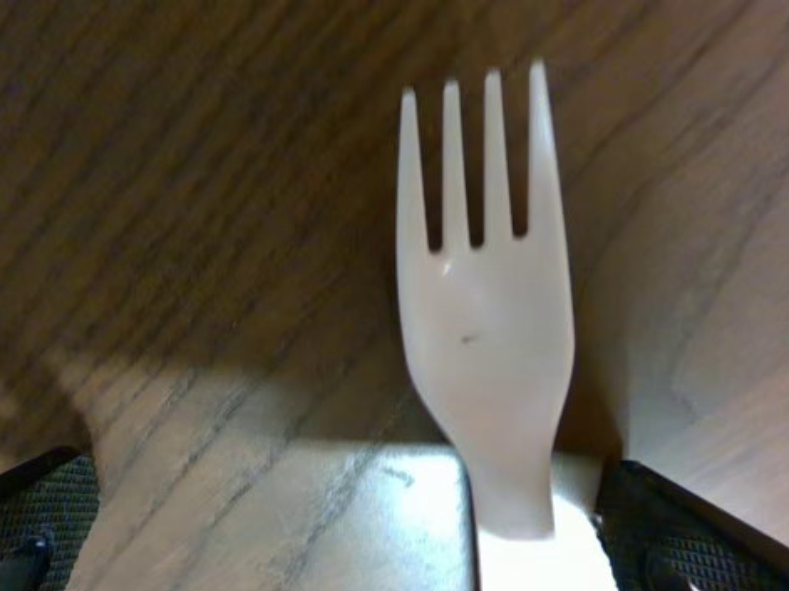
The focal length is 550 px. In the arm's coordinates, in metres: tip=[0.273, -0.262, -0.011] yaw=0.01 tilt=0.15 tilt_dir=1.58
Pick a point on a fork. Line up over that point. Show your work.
Fork: at (484, 295)
Going straight down, the gripper lands at: (342, 498)
Error right in the picture ≈ 0.020 m
Error up in the picture ≈ 0.039 m
Picture right, in the arm's axes = (cos(yaw), sin(yaw)) = (cos(0.01), sin(0.01)) = (1.000, 0.010)
Picture up, in the arm's axes = (-sin(yaw), cos(yaw)) = (-0.010, 1.000)
Move = error right · picture right + error up · picture up = 0.020 · (1.000, 0.010) + 0.039 · (-0.010, 1.000) = (0.020, 0.039) m
Goal = tip + move = (0.273, -0.262) + (0.020, 0.039) = (0.293, -0.223) m
Length of the move = √(0.020² + 0.039²) = 0.044 m
Lined up before moving (within 0.02 m)? 0.044 ≥ 0.02, so no
